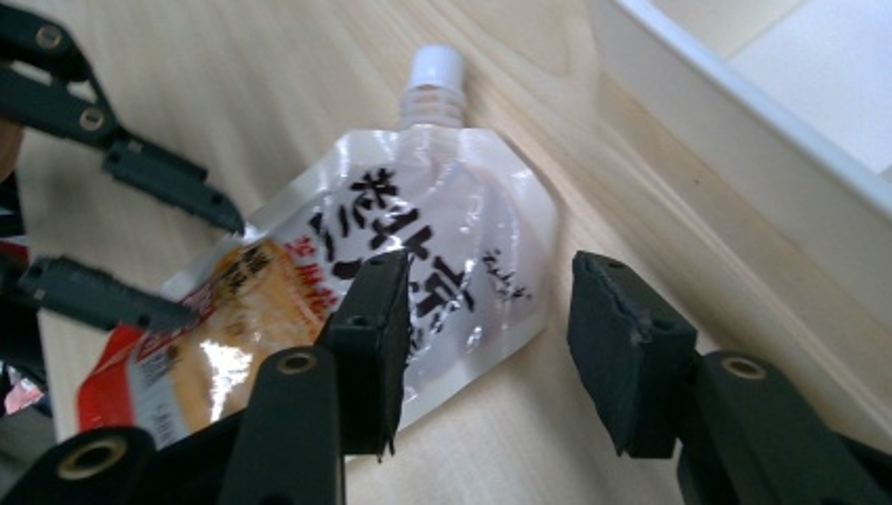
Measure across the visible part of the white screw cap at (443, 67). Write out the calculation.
True size ≈ 1.6 cm
Opposite edges: (414, 66), (464, 69)
Size in pixels = √((464 - 414)² + (69 - 66)²) = 50 px
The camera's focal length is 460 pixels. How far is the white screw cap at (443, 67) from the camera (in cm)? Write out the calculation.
Depth = focal length · true size / size in pixels = 460 · 1.6 / 50 = 14.7 cm
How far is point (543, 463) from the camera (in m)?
0.118
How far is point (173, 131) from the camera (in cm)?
21.1
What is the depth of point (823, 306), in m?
0.106
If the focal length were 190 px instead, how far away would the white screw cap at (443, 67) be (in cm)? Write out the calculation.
Depth = focal length · true size / size in pixels = 190 · 1.6 / 50 = 6.1 cm
